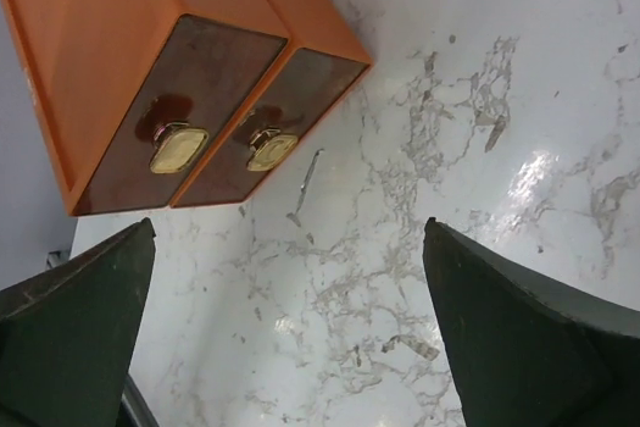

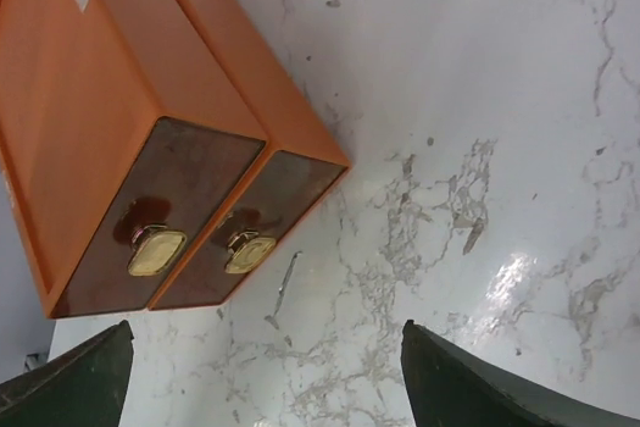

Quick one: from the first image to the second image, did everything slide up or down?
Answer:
down
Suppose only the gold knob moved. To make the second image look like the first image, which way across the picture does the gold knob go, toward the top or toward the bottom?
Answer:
toward the top
